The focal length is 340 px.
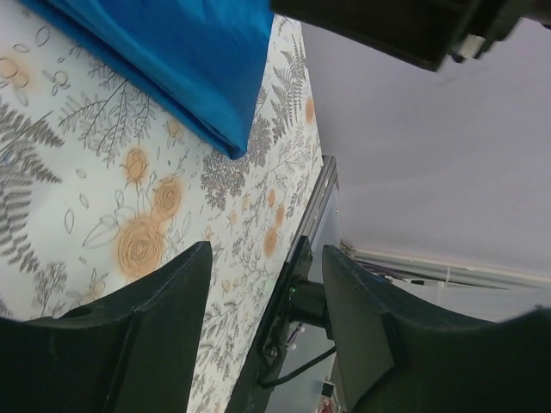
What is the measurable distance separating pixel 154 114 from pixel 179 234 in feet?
0.303

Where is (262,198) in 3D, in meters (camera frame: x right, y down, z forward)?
(-0.008, -0.013, 0.394)

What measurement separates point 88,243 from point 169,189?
0.240ft

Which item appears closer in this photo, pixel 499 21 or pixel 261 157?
pixel 499 21

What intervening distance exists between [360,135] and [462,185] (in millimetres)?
202

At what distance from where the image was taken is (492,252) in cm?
68.3

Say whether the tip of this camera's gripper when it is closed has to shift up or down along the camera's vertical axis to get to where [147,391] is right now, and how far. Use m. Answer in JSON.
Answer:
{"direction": "down", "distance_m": 0.023}

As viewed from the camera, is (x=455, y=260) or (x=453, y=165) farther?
(x=455, y=260)

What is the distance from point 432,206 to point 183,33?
578 millimetres

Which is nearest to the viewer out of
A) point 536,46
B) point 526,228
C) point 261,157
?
point 261,157

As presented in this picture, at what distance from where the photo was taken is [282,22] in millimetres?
393

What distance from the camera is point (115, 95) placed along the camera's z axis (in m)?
0.197

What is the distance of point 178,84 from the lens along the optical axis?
21.1 cm

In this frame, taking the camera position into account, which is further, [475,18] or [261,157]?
[261,157]

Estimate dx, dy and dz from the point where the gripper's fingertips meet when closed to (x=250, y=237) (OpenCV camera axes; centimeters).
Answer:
(-1.9, 1.3, 22.9)

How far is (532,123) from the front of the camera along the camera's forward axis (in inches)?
18.58

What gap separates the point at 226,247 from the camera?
33.2 cm

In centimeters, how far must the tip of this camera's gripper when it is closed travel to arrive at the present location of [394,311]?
8.1

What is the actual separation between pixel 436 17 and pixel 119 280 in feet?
0.726

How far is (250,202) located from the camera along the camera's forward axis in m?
0.367

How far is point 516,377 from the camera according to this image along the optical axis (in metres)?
0.038

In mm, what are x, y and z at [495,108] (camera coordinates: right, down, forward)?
(323, -143, 475)

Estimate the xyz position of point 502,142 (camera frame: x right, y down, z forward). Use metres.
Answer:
(0.355, -0.102, 0.507)

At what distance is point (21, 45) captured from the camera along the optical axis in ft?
0.491

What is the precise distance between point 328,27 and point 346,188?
56.7 cm

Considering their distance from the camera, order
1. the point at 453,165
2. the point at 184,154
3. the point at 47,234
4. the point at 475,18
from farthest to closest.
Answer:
the point at 453,165, the point at 184,154, the point at 47,234, the point at 475,18

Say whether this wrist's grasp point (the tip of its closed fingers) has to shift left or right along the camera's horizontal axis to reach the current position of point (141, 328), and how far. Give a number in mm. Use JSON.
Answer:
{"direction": "left", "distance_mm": 25}
